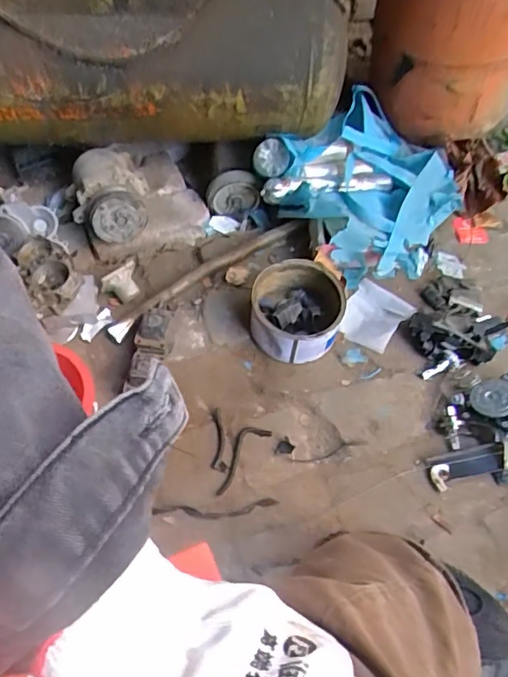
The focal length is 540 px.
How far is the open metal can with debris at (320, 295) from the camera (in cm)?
94.2
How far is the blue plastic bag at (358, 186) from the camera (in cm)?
107.4
